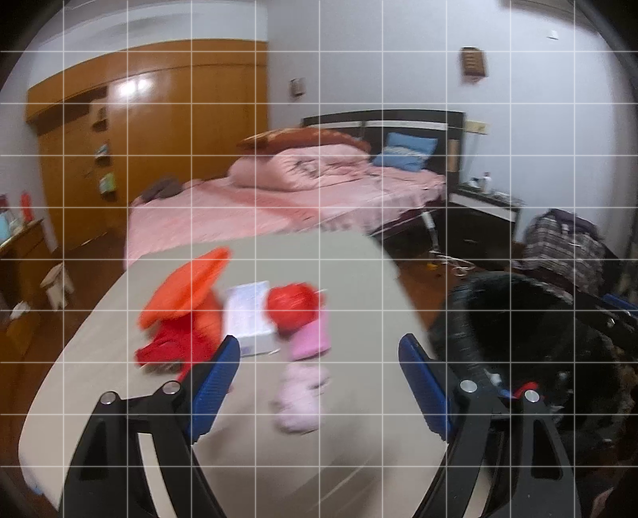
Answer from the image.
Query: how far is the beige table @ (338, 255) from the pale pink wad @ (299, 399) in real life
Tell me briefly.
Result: Somewhere around 31.5 cm.
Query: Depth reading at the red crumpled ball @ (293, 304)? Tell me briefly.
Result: Depth: 26.0 cm.
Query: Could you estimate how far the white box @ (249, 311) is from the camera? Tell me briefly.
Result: Maybe 27.6 cm.
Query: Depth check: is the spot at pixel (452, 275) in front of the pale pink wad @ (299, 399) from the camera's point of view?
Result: No.
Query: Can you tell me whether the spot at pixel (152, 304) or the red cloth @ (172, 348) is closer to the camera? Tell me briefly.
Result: The red cloth @ (172, 348).
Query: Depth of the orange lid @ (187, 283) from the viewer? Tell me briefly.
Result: Somewhere near 22.4 cm.
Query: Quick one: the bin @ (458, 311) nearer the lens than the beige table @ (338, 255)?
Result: Yes.
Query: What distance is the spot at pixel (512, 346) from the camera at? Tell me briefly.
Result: 33.4 cm.
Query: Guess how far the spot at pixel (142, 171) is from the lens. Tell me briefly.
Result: Around 225.4 cm.
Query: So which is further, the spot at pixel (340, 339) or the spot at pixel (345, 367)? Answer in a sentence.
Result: It's the spot at pixel (340, 339).
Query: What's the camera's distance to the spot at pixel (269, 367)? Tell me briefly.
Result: Roughly 24.2 cm.
